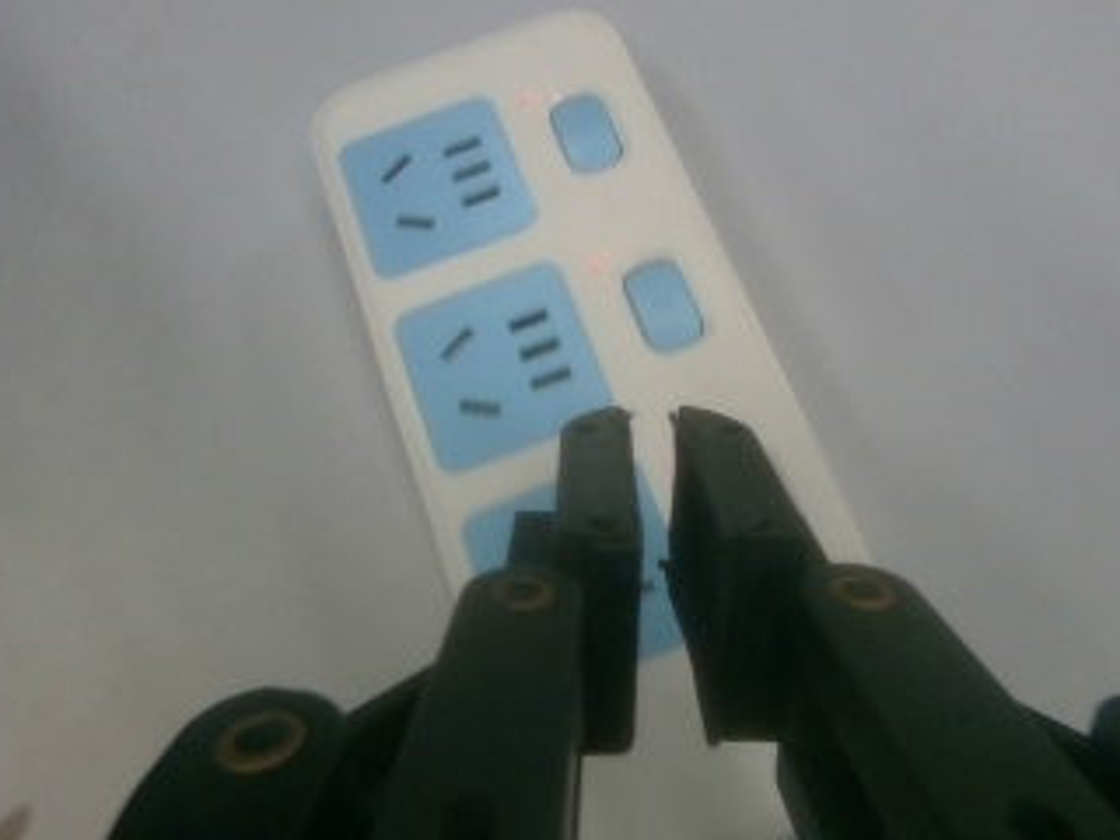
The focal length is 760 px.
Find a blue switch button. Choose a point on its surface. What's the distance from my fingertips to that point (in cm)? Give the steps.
Where the fingertips would meet: pixel (643, 463), depth ≈ 11.2 cm
Blue switch button: pixel (582, 120), depth ≈ 16.0 cm
Ahead = object depth - fingertip depth = 16.0 - 11.2 = 4.8 cm
Right of the fingertips ≈ -0.9 cm
Down from the fingertips ≈ -6.9 cm
Straight-line distance = √(ahead² + right² + down²) = √(4.8² + (-0.9)² + (-6.9)²) = 8.5 cm
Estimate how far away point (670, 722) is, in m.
0.127
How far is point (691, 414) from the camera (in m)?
0.103
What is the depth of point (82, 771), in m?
0.159
